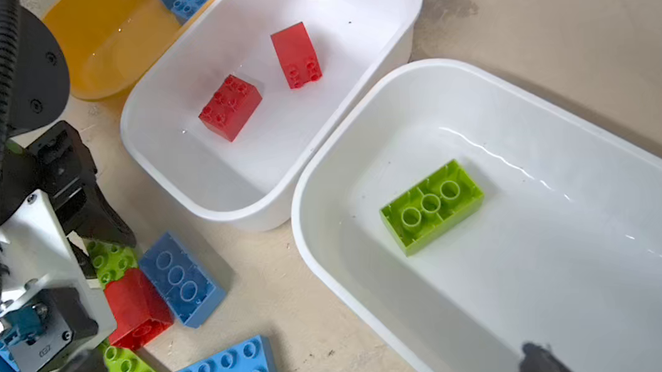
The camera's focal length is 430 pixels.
Would it be false to say the lime green studded plastic brick at x=420, y=215 is to the right of the red lego at x=291, y=40 from the camera's view? No
If a waterline drawn on the image rose steadily from its bottom edge, which of the red lego at x=291, y=40 or the lime green studded plastic brick at x=420, y=215 would it reach last? The red lego
If this photo were rotated 180 degrees, which side would the yellow container at x=111, y=24 be on, right or left? Right
Which side edge of the frame is the white tub at x=609, y=259 farthest from: left or right? Left
Pushing the red lego at x=291, y=40 in a straight line until it touches the lime green studded plastic brick at x=420, y=215: which way does the red lego at x=291, y=40 travel in the camera's view, right or left? Right
If I add a logo on one half, which half makes it overlap the part of the white tub at x=609, y=259, left or right? Right
